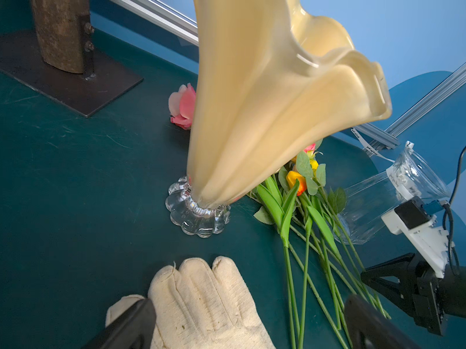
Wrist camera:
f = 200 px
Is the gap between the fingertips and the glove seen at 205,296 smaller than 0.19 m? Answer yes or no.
Yes.

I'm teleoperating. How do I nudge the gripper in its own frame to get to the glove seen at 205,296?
Left by 0.048 m / down by 0.102 m / forward by 0.073 m.

